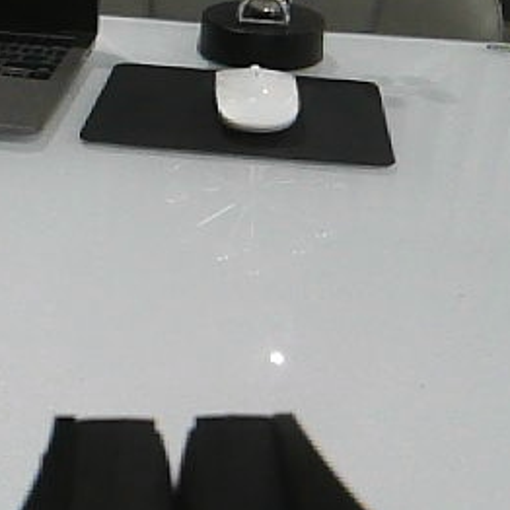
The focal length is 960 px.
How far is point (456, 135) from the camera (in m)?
0.670
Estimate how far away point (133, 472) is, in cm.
10.4
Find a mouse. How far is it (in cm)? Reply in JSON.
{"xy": [257, 98], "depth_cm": 65.8}
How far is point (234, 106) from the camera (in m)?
0.649
